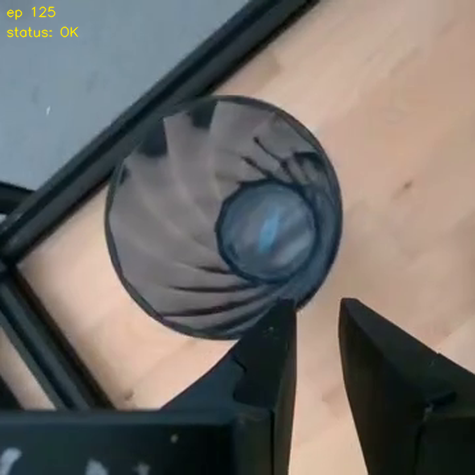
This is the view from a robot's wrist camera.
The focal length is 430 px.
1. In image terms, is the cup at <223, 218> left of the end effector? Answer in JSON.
{"estimate": true}
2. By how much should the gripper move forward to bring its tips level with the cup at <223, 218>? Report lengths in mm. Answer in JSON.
{"estimate_mm": 162}
